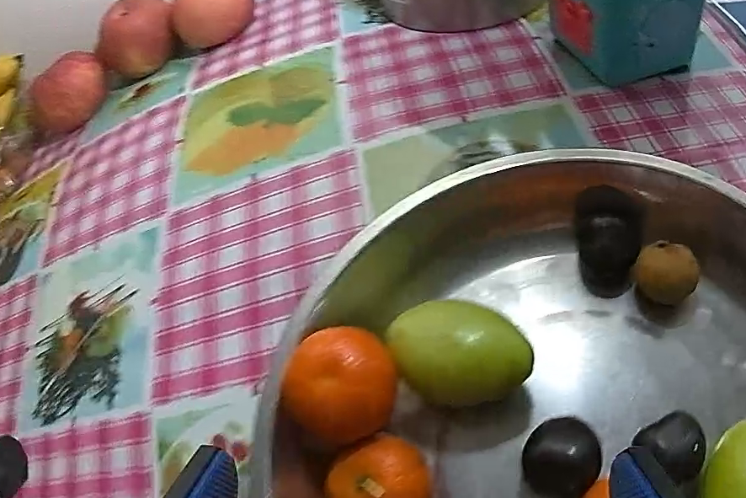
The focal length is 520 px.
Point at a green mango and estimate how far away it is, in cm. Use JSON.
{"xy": [461, 355], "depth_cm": 16.9}
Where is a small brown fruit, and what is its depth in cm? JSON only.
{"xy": [667, 270], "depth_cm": 18.1}
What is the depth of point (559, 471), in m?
0.16
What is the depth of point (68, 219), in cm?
31.1
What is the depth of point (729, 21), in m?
0.27
